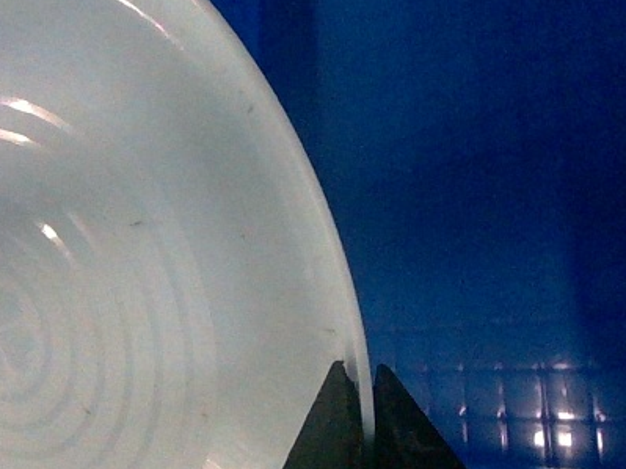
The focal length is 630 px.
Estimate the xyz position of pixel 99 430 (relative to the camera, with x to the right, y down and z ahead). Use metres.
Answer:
(-0.044, 0.041, 0.128)

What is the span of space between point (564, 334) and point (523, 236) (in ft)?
0.163

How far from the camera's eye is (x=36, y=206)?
12.5cm

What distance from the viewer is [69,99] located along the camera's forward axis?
11.7cm

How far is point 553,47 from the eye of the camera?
0.990 feet

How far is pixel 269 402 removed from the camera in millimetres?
105

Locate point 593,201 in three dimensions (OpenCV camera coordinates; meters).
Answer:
(0.126, -0.015, 0.284)

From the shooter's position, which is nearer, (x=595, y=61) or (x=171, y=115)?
(x=171, y=115)

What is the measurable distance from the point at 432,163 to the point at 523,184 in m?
0.055

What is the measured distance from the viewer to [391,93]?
37.2cm

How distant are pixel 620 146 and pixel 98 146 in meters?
0.239

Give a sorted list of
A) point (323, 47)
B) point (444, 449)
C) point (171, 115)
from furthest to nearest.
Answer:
point (323, 47)
point (171, 115)
point (444, 449)

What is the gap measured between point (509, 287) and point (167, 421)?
22.4 centimetres

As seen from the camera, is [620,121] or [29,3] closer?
[29,3]

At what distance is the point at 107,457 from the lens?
0.421ft

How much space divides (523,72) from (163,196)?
0.249m

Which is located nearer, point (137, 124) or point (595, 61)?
point (137, 124)

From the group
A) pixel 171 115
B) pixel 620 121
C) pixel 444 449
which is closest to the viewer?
pixel 444 449

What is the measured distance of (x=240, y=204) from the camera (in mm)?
101

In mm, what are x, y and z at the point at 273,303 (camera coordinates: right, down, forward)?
(-6, 11, 101)

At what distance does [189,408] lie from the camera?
11.9 cm

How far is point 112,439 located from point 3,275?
0.041m

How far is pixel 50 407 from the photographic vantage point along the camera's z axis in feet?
0.433
